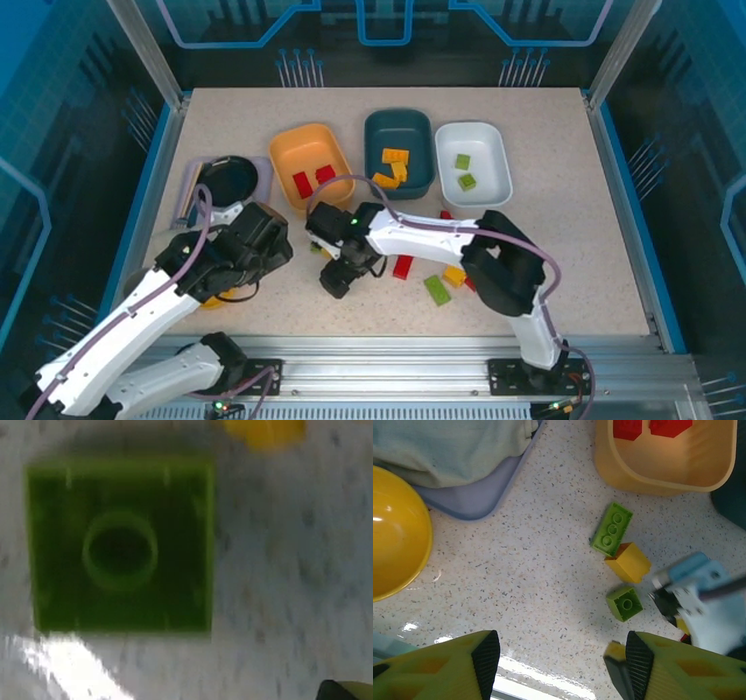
The camera sees the square single-stud green lego at [120, 546] at a depth of 3.7 inches.
The spot at pixel [42, 524] lies at roughly 3.5 inches from the camera.
The distance from the camera to the spot at pixel [361, 545] is 4.7 inches.
Measured in 3D, the distance from the spot at pixel [12, 586] to the square single-stud green lego at [120, 546] is 1.3 inches.
The z-distance from the camera to the spot at pixel [77, 510] is 3.5 inches.
